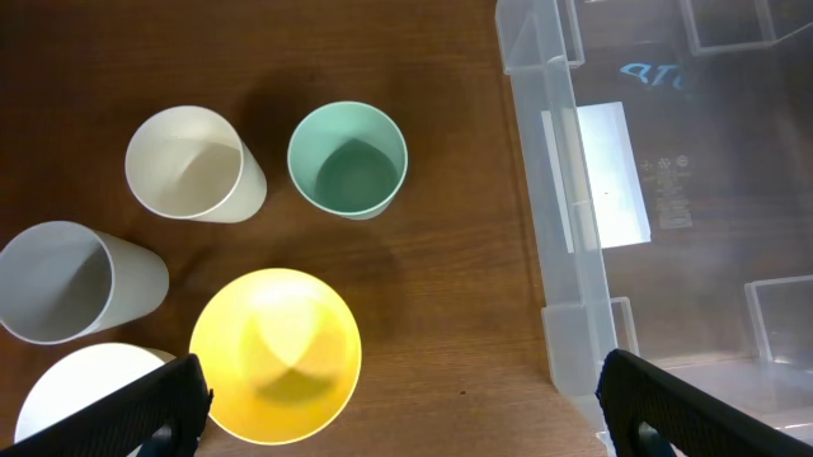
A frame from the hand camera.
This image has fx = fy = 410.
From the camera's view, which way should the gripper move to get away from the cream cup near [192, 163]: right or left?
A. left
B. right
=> B
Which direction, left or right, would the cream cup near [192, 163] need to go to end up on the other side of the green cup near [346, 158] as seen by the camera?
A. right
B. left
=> A
